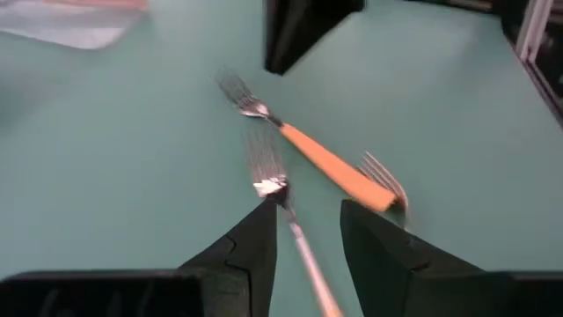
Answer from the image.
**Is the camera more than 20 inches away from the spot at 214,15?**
no

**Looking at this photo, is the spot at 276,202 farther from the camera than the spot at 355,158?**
no

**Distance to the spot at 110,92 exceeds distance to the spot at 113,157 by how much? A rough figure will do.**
The distance from the camera to the spot at 110,92 minus the distance to the spot at 113,157 comes out to 2 inches.

